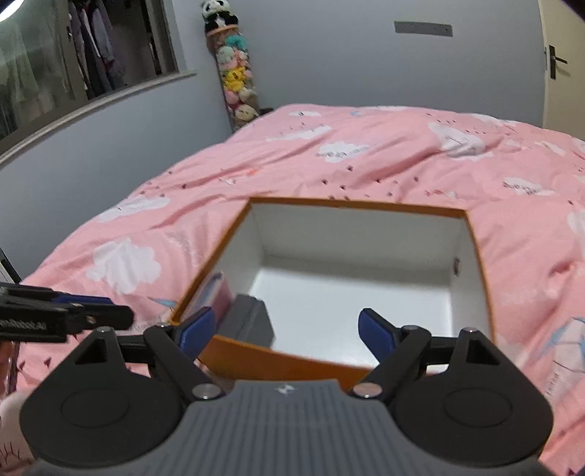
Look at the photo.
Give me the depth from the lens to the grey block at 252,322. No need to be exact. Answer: roughly 0.28 m
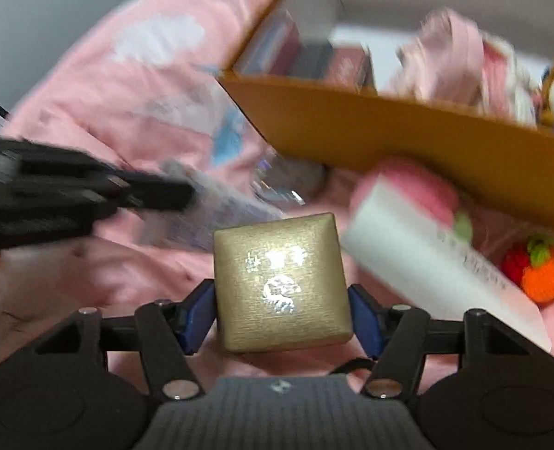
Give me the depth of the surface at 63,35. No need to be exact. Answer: roughly 1.04 m
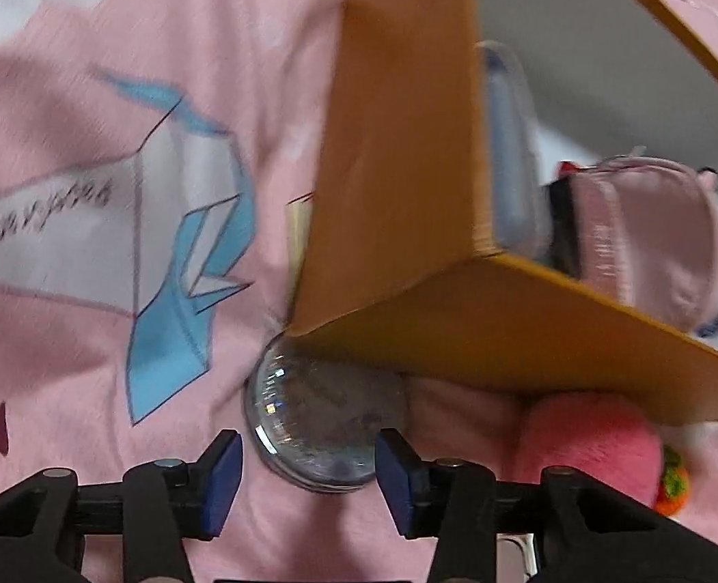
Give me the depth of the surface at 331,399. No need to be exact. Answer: roughly 0.19 m
